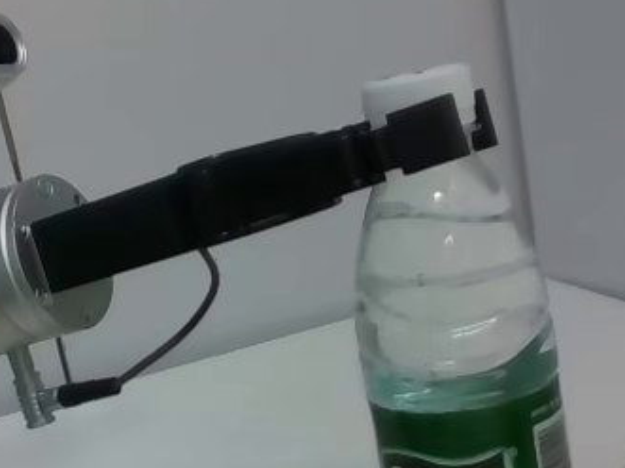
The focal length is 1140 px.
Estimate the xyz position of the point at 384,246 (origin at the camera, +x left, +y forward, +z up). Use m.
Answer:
(-0.021, 0.341, -0.004)

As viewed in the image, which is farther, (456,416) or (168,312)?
(168,312)

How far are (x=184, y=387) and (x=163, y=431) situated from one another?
7.5 centimetres

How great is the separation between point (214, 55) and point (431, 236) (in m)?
0.487

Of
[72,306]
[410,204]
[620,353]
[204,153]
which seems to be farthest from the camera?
[204,153]

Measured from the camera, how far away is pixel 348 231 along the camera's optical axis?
855 mm

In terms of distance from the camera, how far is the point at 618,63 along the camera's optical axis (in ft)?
2.450

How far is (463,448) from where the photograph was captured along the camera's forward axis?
0.338 m

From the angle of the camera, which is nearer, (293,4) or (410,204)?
(410,204)

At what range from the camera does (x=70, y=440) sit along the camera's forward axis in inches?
27.41

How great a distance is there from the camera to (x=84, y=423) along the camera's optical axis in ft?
2.359

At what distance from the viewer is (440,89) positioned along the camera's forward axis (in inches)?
12.87

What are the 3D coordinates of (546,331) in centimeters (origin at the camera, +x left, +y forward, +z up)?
(-6.9, 34.3, -2.9)

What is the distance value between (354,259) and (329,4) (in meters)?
0.185

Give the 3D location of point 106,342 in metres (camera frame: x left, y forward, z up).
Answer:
(0.148, 0.813, -0.078)

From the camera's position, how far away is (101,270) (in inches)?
14.55

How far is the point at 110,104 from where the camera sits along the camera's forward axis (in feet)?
2.552

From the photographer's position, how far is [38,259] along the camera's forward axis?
0.377m

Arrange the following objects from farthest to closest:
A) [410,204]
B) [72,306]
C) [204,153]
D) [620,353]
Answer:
[204,153] → [620,353] → [72,306] → [410,204]

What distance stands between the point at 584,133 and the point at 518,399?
489mm

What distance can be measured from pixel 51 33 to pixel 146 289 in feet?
0.619

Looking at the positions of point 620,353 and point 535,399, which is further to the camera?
point 620,353

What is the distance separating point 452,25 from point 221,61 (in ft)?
0.565
